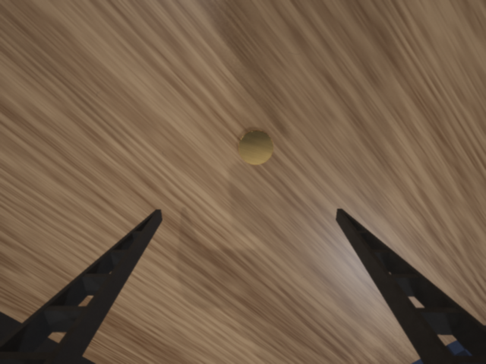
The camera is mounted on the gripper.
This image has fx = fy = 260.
Prompt: For this image, is the camera closer to pixel (x=418, y=211) or not, when compared with pixel (x=455, y=9)? Yes or no?
Response: no

Prompt: How far would I have to move to get from the coin @ (x=255, y=147) to pixel (x=156, y=197) in a straight line, in centimeters?
Response: 6.8 centimeters

Prompt: Can you tell how far pixel (x=252, y=358) is from the camera, in centimeters?
Response: 21.9 centimeters

Prompt: The coin @ (x=255, y=147): more than 10 centimeters from the lens or not? Yes or no?
Response: yes

